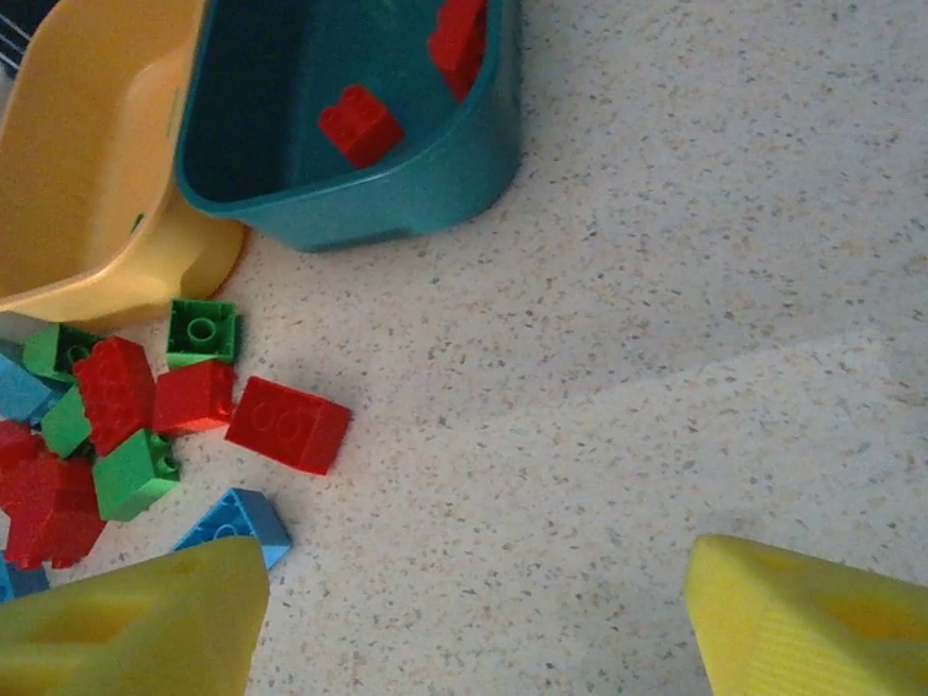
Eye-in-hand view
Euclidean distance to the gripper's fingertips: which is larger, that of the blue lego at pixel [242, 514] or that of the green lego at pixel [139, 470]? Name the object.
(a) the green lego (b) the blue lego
(a) the green lego
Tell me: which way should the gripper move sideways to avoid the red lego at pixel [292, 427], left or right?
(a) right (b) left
(a) right
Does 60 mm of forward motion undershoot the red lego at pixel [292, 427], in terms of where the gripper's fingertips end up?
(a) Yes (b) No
(a) Yes
